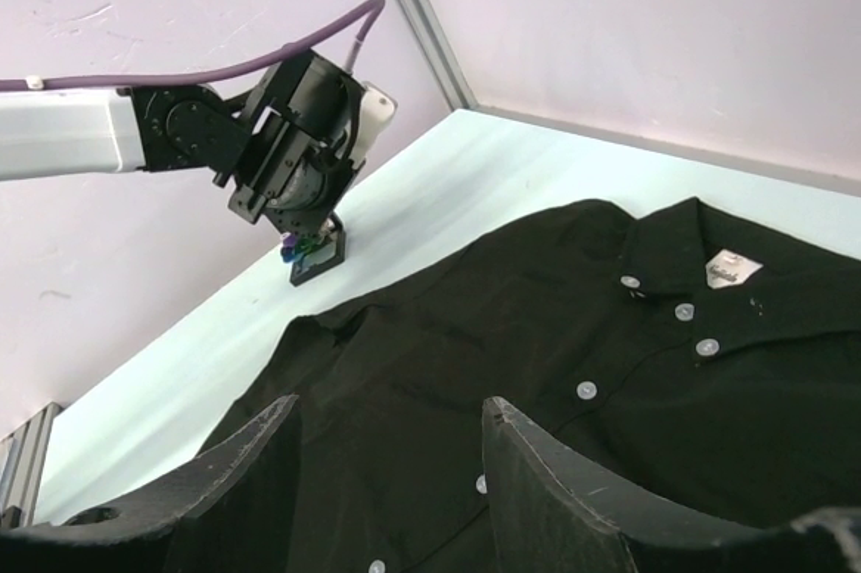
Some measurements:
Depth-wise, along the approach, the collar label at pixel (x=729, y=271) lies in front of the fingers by 17.7 cm.
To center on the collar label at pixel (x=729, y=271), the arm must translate right.
